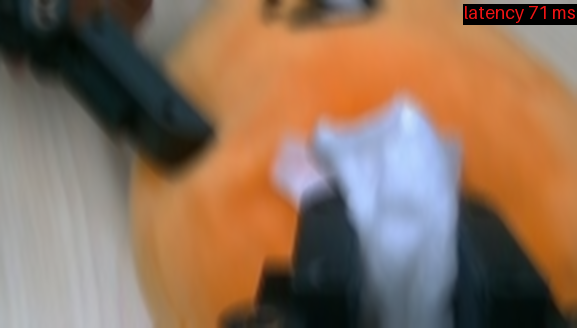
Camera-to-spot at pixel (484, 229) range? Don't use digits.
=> eight centimetres
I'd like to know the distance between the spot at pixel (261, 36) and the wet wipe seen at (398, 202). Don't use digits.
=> seven centimetres
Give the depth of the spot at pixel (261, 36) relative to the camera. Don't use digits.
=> fourteen centimetres
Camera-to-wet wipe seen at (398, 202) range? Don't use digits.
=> nine centimetres
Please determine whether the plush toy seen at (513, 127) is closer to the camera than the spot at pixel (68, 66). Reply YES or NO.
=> YES
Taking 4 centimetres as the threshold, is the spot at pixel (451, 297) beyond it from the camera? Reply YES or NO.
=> YES
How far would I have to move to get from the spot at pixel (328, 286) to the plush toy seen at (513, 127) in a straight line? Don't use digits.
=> five centimetres
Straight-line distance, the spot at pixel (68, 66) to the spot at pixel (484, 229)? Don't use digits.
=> ten centimetres
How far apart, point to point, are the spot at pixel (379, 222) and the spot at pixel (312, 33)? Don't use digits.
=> six centimetres
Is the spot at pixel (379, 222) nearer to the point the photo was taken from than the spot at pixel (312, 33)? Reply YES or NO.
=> YES
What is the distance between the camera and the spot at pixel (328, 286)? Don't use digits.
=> seven centimetres
